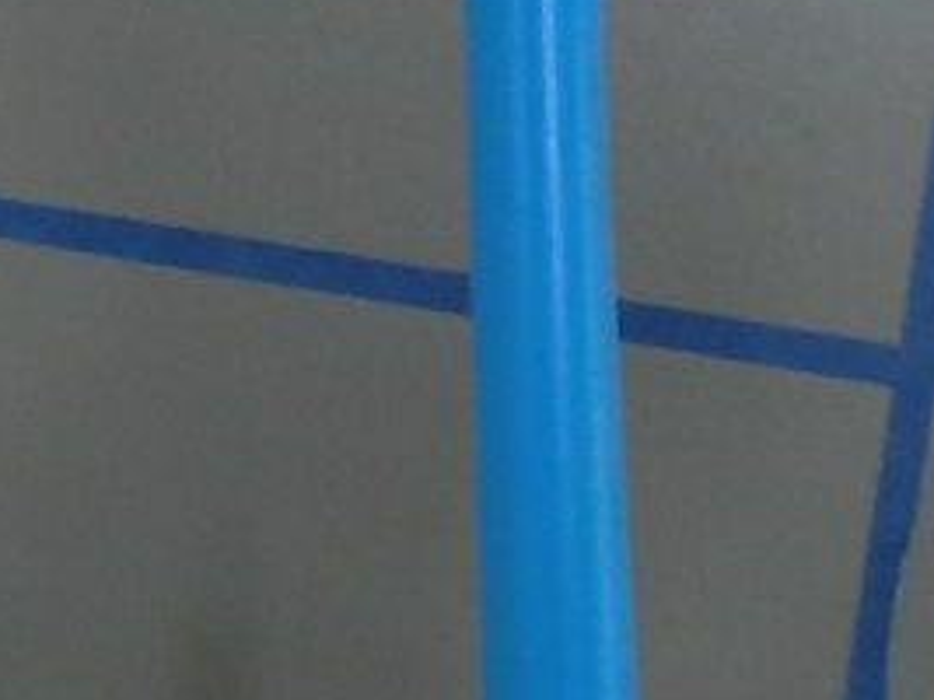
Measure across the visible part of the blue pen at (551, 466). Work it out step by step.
Real size ≈ 1.4 cm
Endpoints: (480, 470), (620, 463)
Size in the image = sqrt((620 - 480)^2 + (470 - 463)^2) = 140 px
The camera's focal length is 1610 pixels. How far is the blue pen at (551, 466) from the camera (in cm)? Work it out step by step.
Depth = focal length * real size / size in the image = 1610 * 1.4 / 140 = 16.1 cm
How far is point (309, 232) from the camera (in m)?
0.385
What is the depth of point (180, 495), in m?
0.376
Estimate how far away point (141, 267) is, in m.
0.384
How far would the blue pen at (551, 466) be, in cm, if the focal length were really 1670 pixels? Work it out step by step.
Depth = focal length * real size / size in the image = 1670 * 1.4 / 140 = 16.7 cm
